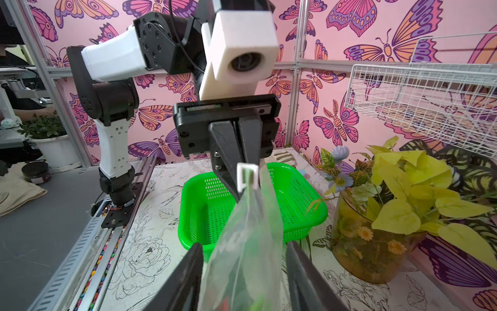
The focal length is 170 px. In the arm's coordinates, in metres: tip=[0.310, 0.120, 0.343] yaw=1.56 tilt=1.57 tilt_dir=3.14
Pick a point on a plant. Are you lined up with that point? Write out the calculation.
Plant: pixel (403, 202)
Where the gripper would land if lowered straight down: below the picture
Error right in the picture: about 0.226 m
Error up in the picture: about 0.134 m
Picture right, in the arm's axes = (cos(yaw), sin(yaw)) = (cos(1.56), sin(1.56)) = (0.011, 1.000)
Picture up, in the arm's axes = (-sin(yaw), cos(yaw)) = (-1.000, 0.011)
Move = error right * picture right + error up * picture up = 0.226 * (0.011, 1.000) + 0.134 * (-1.000, 0.011) = (-0.132, 0.227) m
Target = tip + move = (0.310, 0.120) + (-0.132, 0.227) = (0.178, 0.347) m
Length of the move = sqrt((-0.132)^2 + 0.227^2) = 0.263 m
Lined up (within 0.02 m)? 0.263 >= 0.02, so no
